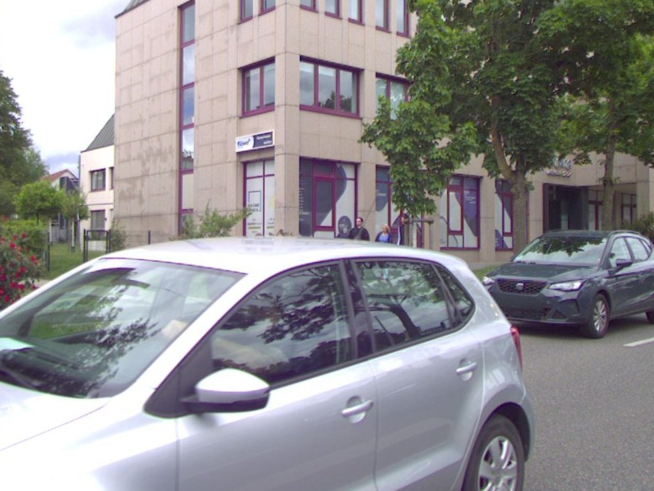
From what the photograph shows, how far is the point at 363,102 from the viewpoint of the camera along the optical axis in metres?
26.2

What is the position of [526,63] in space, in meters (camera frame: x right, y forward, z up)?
(5.65, 21.78, 5.08)

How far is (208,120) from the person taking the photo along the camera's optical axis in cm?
2667

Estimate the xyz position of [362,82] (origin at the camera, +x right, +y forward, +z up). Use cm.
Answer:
(122, 2614, 564)

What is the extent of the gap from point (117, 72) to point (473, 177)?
53.9 feet

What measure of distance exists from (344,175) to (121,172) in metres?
11.5

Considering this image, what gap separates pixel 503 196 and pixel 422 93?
18.6 m

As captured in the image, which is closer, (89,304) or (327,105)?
(89,304)

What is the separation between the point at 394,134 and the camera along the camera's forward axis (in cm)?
1505

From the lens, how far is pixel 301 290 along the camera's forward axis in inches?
133

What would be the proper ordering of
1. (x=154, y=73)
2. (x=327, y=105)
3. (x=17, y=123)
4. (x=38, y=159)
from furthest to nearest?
(x=38, y=159)
(x=17, y=123)
(x=154, y=73)
(x=327, y=105)

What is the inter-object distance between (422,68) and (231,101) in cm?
1184

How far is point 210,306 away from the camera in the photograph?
162 inches

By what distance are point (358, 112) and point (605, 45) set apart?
32.7 feet

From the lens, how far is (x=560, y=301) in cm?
1090

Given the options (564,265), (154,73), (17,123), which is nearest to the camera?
(564,265)

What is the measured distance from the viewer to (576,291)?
427 inches

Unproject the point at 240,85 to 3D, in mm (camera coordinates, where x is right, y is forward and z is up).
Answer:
(-3125, 25433, 5516)

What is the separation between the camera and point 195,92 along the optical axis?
89.4 feet

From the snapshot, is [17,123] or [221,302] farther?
[17,123]

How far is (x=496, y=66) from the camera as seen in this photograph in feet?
59.7

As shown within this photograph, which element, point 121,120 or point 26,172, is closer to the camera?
point 121,120

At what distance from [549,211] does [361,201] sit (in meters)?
11.8
